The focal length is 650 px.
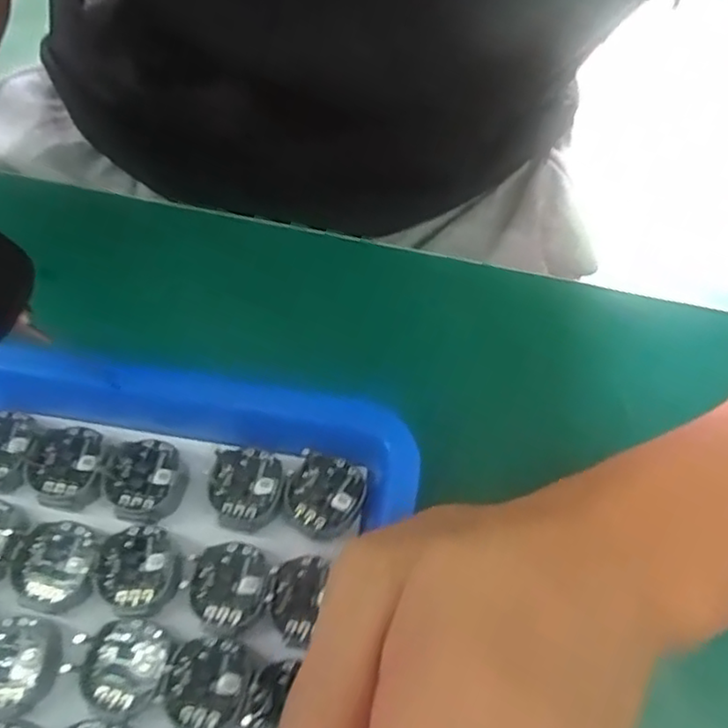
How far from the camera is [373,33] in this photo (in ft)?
1.045

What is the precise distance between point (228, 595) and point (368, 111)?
0.250 m

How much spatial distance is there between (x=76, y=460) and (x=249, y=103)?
0.624ft

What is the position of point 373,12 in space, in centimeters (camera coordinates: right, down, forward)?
(0.4, -16.5, 31.2)

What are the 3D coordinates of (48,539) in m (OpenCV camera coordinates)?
(-0.103, 0.057, 0.212)

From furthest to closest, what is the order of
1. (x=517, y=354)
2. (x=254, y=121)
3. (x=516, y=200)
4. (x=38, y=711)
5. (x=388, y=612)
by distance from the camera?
1. (x=516, y=200)
2. (x=254, y=121)
3. (x=517, y=354)
4. (x=38, y=711)
5. (x=388, y=612)

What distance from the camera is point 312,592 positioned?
205 mm

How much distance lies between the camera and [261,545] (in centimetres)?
21.3

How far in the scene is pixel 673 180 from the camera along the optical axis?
4.545ft

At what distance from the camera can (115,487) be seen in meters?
0.220

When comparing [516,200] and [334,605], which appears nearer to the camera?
[334,605]

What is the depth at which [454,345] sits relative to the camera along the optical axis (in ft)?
0.978

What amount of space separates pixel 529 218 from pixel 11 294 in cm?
30.4

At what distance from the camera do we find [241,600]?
0.205 metres

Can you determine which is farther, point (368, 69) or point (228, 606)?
point (368, 69)

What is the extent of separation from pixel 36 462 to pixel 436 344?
169mm

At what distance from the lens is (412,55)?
329mm

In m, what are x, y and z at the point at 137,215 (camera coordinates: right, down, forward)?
(-0.097, -0.063, 0.283)

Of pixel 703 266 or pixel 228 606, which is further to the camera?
pixel 703 266

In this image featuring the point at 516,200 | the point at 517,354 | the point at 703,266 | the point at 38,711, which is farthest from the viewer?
the point at 703,266

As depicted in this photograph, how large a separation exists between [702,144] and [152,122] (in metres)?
1.386

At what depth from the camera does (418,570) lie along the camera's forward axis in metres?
0.145

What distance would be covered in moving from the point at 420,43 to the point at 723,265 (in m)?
1.141
